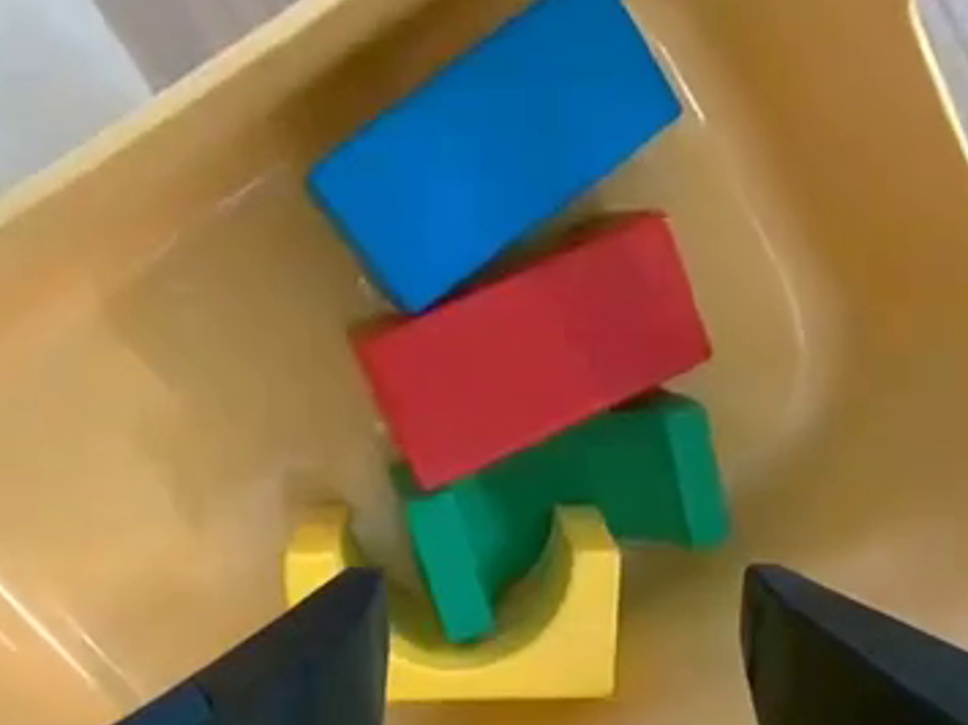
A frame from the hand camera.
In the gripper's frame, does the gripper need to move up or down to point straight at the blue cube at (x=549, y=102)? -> In the end effector's frame, the vertical direction toward the blue cube at (x=549, y=102) is up.
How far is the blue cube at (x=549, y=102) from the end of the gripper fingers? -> Estimated at 7.5 centimeters.
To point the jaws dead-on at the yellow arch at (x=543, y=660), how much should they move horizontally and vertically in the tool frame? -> Move the gripper 0.1 centimeters to the left and 4.1 centimeters down.
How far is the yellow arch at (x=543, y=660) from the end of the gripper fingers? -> Estimated at 6.2 centimeters.
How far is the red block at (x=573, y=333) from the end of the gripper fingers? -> Estimated at 6.6 centimeters.
